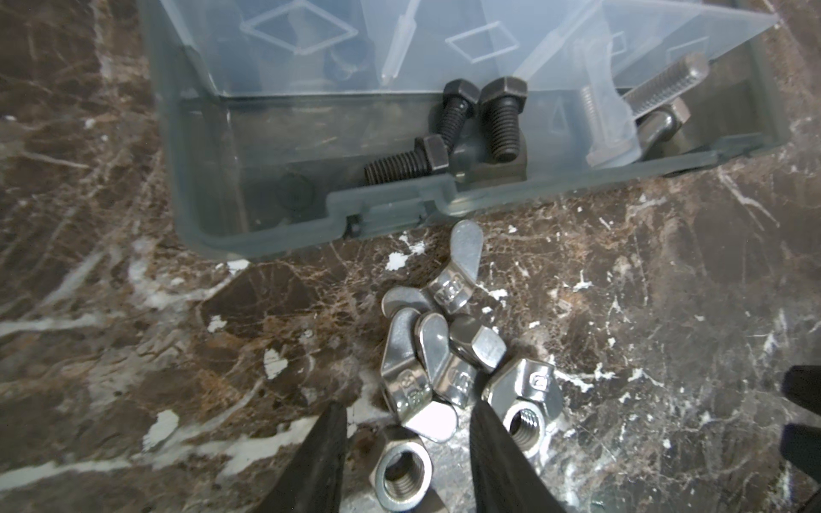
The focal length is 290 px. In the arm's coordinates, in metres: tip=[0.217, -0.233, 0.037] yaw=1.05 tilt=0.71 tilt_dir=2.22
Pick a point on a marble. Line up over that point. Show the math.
Marble: at (175, 362)
Going straight down, the gripper lands at: (390, 407)
Offset right in the image ≈ -0.076 m
Offset up in the image ≈ 0.018 m
Image right, in the arm's axes = (cos(yaw), sin(yaw)) = (cos(1.05), sin(1.05)) = (0.498, 0.867)
Image up, in the arm's axes = (-sin(yaw), cos(yaw)) = (-0.867, 0.498)
Move = offset right · image right + offset up · image up = -0.076 · (0.498, 0.867) + 0.018 · (-0.867, 0.498) = (-0.053, -0.057) m
Target = tip + move = (0.217, -0.233) + (-0.053, -0.057) = (0.164, -0.290) m
Length of the move = √((-0.053)² + (-0.057)²) = 0.078 m
Lined up to begin with (within 0.02 m)? 0.078 ≥ 0.02, so no
